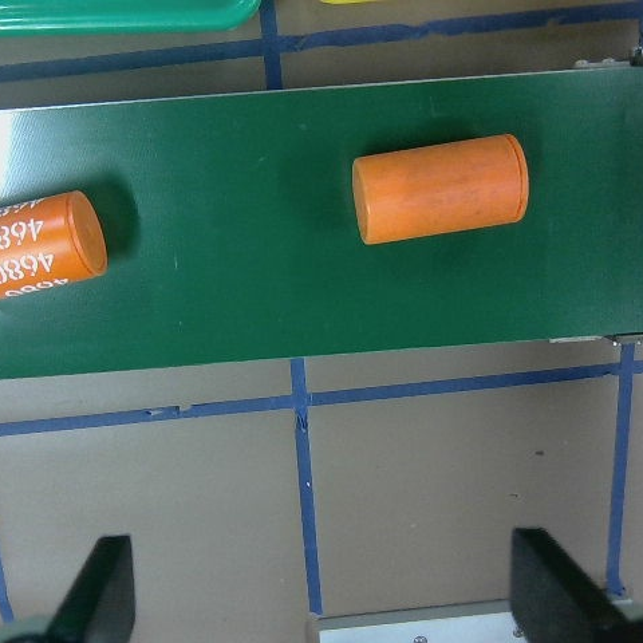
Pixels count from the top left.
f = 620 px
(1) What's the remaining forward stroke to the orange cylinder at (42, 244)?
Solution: 6.5 inches
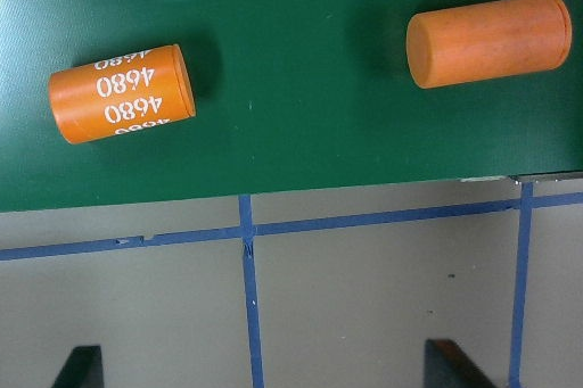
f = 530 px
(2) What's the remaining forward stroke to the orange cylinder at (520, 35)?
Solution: 6.4 inches
